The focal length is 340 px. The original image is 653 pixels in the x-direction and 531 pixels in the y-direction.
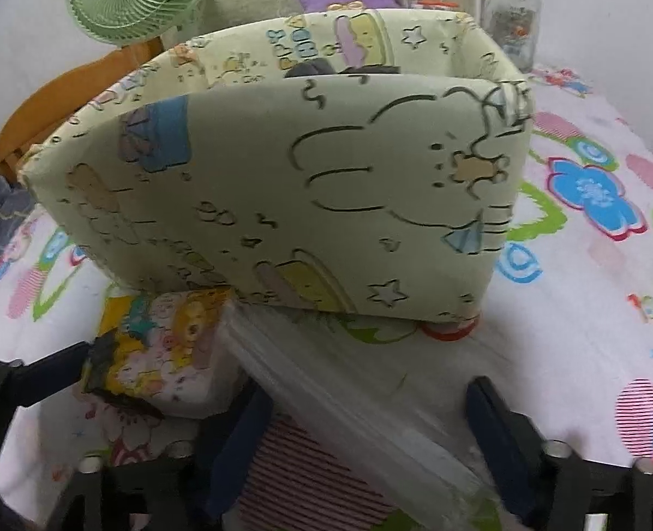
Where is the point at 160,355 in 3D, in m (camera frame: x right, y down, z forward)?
(-0.066, 0.033, 0.116)

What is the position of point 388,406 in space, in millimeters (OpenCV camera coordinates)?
(22, 52, 114)

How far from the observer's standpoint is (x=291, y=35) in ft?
0.583

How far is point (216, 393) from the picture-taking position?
10.7cm

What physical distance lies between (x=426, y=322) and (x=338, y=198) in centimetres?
7.3

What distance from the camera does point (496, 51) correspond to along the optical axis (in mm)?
77

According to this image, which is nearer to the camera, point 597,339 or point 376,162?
point 376,162

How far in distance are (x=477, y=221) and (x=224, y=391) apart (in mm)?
100

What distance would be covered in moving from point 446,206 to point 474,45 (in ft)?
0.250

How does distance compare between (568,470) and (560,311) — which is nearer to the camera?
(568,470)

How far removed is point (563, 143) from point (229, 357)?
0.280m

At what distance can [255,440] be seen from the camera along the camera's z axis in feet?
0.302

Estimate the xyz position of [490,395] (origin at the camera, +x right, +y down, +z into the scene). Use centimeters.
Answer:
(5.0, 4.0, 8.9)

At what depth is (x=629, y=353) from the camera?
0.102m

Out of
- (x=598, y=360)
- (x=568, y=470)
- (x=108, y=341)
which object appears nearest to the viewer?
(x=568, y=470)

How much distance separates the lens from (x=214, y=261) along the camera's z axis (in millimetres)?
123

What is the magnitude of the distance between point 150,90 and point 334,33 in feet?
0.389

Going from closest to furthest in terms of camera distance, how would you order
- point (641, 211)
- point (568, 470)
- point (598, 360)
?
point (568, 470) → point (598, 360) → point (641, 211)

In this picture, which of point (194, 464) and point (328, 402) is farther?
point (328, 402)

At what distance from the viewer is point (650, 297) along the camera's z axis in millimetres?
116

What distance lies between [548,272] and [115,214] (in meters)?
0.192

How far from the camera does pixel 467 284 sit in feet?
0.337

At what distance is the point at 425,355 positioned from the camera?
0.124m
